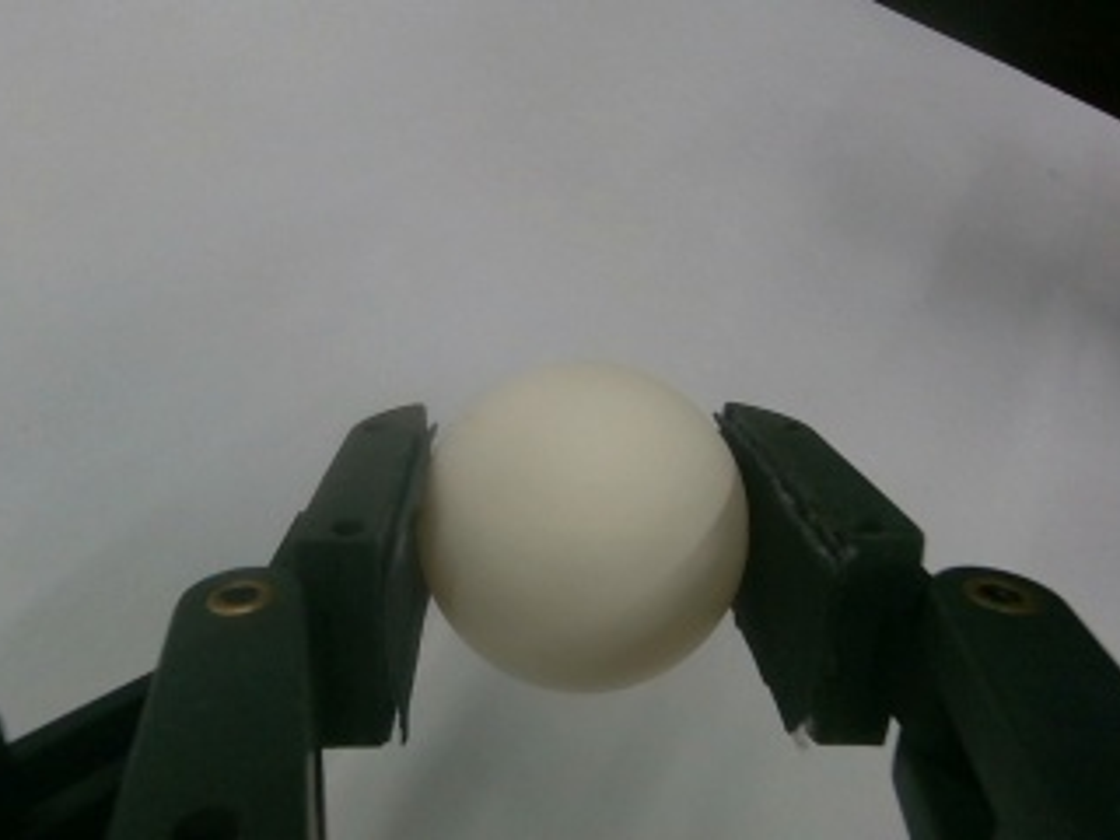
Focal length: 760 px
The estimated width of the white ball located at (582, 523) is 3.3 centimeters.
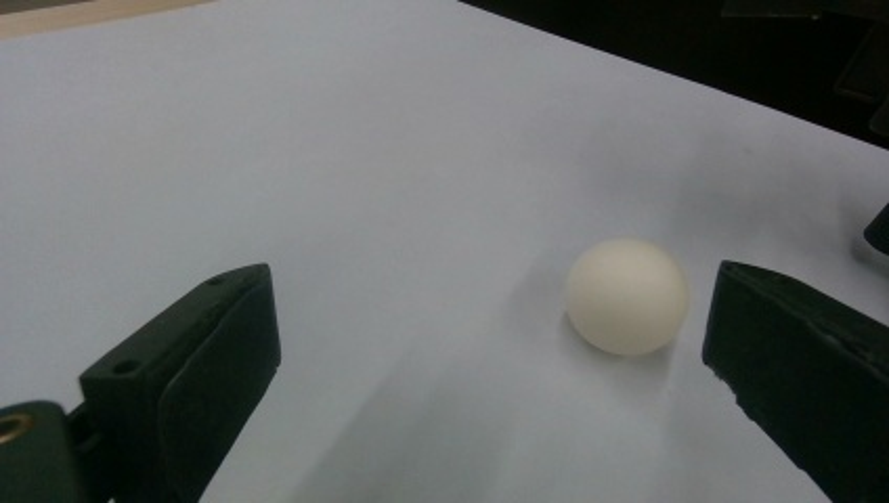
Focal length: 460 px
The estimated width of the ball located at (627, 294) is 4.0 centimeters.
